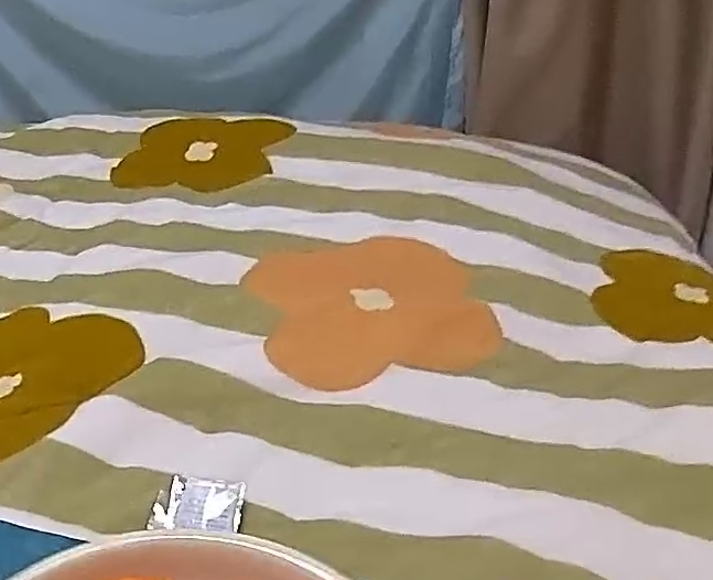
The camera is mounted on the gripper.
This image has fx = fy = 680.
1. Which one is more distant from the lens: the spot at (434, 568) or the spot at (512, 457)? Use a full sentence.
Out of the spot at (434, 568) and the spot at (512, 457), the one further from the camera is the spot at (512, 457).
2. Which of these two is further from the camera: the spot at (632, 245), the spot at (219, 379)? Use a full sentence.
As for the spot at (632, 245) and the spot at (219, 379), the farther away is the spot at (632, 245).
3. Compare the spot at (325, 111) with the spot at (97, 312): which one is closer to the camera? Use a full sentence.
Comparing the spot at (325, 111) and the spot at (97, 312), the smaller distance from the camera belongs to the spot at (97, 312).
